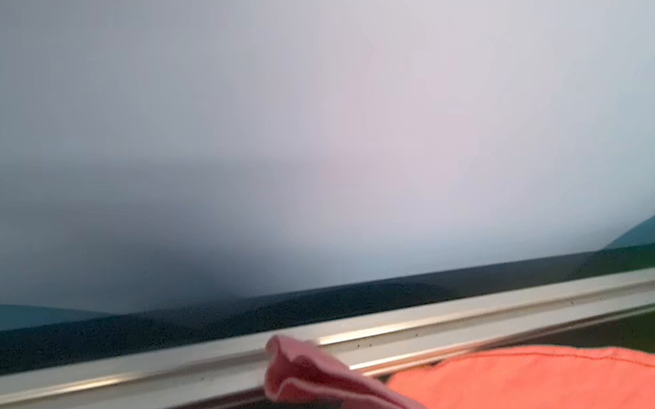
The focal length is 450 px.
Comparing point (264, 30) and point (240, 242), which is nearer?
point (264, 30)

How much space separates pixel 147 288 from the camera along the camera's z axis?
279 mm

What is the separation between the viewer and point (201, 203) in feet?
0.748

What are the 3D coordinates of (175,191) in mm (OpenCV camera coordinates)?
(-67, -5, 217)

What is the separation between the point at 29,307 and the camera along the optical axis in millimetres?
269

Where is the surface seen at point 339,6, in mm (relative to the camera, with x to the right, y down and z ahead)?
(5, -65, 158)

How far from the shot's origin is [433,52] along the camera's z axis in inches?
7.09

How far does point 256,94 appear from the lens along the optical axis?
0.182 metres

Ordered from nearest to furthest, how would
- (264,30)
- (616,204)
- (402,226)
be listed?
(264,30)
(402,226)
(616,204)

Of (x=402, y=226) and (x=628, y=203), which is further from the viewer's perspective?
(x=628, y=203)

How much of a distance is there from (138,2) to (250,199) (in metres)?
0.104

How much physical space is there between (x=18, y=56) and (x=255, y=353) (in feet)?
0.541

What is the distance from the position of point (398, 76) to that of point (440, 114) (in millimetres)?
35

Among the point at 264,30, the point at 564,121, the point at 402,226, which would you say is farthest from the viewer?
the point at 402,226

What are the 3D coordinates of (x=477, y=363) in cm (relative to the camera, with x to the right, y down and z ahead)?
(10.4, 10.2, 29.4)

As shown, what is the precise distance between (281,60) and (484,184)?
0.503 ft

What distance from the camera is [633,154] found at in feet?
0.897

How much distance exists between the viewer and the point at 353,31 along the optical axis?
16.7 centimetres

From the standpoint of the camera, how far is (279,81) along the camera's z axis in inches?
7.05

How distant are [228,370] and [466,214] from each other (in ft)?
0.555

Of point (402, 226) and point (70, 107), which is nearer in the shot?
point (70, 107)

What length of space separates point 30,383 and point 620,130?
33.6 cm

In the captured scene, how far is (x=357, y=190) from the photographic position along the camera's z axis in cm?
24.4
